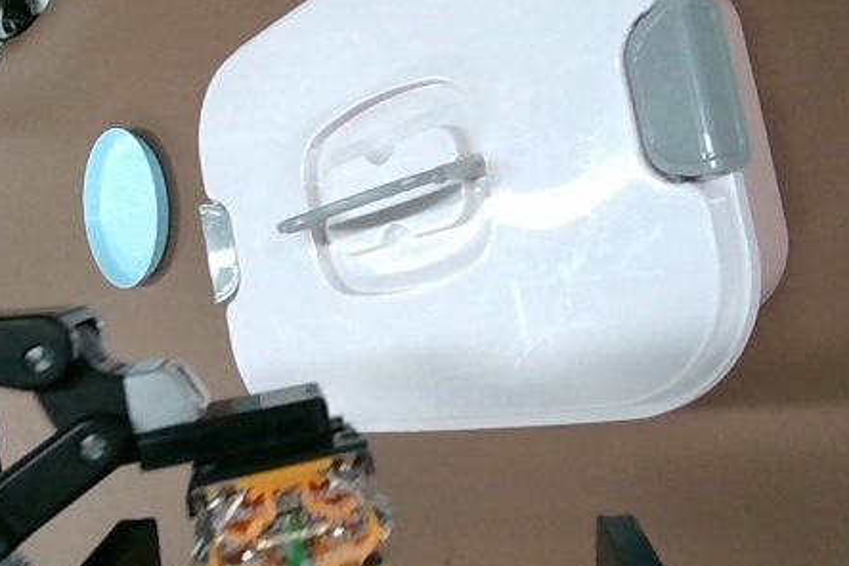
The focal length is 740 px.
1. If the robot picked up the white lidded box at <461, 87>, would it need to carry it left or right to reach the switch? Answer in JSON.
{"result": "left"}
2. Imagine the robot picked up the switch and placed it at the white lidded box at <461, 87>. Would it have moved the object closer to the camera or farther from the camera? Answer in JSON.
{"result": "farther"}
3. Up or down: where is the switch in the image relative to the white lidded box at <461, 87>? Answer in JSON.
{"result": "down"}
